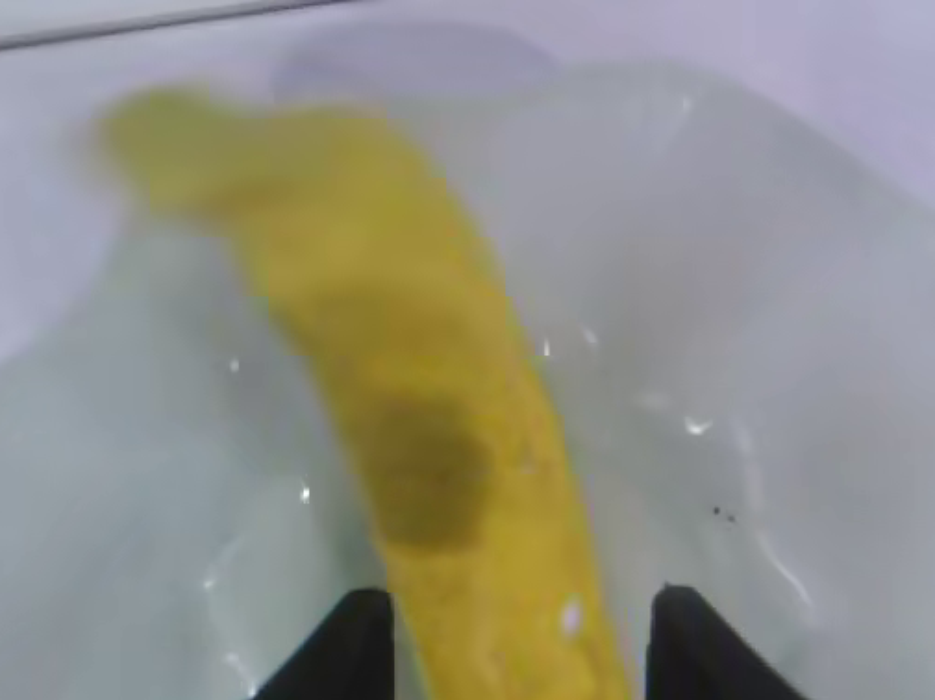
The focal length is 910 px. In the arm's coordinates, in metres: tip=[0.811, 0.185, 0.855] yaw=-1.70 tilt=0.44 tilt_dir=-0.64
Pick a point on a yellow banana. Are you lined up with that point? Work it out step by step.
Yellow banana: pixel (469, 519)
Going straight down, the gripper lands at: (470, 598)
Error right in the picture ≈ -0.001 m
Error up in the picture ≈ 0.014 m
Picture right, in the arm's axes = (cos(yaw), sin(yaw)) = (cos(-1.70), sin(-1.70)) = (-0.129, -0.992)
Picture up, in the arm's axes = (-sin(yaw), cos(yaw)) = (0.992, -0.129)
Move = error right * picture right + error up * picture up = -0.001 * (-0.129, -0.992) + 0.014 * (0.992, -0.129) = (0.014, -0.001) m
New position = tip + move = (0.811, 0.185) + (0.014, -0.001) = (0.825, 0.184) m
Length of the move = sqrt(0.014^2 + (-0.001)^2) = 0.014 m
Lined up (within 0.02 m)? 0.014 < 0.02, so yes
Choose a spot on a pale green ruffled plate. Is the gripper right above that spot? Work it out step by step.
Pale green ruffled plate: pixel (802, 371)
Going straight down, the gripper lands at: (470, 598)
Error right in the picture ≈ 0.081 m
Error up in the picture ≈ 0.043 m
Picture right, in the arm's axes = (cos(yaw), sin(yaw)) = (cos(-1.70), sin(-1.70)) = (-0.129, -0.992)
Picture up, in the arm's axes = (-sin(yaw), cos(yaw)) = (0.992, -0.129)
Move = error right * picture right + error up * picture up = 0.081 * (-0.129, -0.992) + 0.043 * (0.992, -0.129) = (0.032, -0.086) m
New position = tip + move = (0.811, 0.185) + (0.032, -0.086) = (0.843, 0.099) m
Length of the move = sqrt(0.032^2 + (-0.086)^2) = 0.092 m
Lined up (within 0.02 m)? 0.092 >= 0.02, so no
